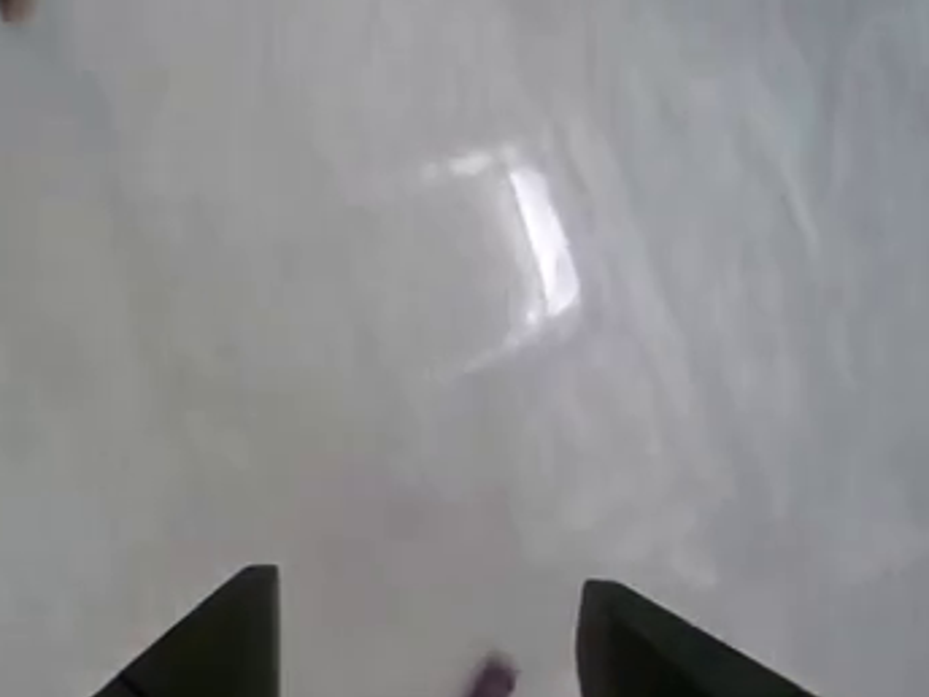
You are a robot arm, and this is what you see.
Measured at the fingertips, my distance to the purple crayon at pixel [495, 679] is 11.2 cm.
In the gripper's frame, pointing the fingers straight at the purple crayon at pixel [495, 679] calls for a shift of 2.4 cm to the right and 6.7 cm down.
